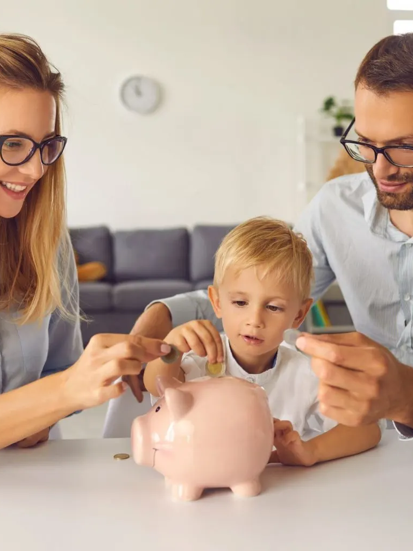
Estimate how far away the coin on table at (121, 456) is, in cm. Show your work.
Endpoints: (113, 456), (129, 456)
Real size ≈ 2.8 cm
Apparent size = 129 - 113 = 16 px
Focal length ≈ 640 px
Depth = focal length × real size / apparent size = 640 × 2.8 / 16 = 112.0 cm
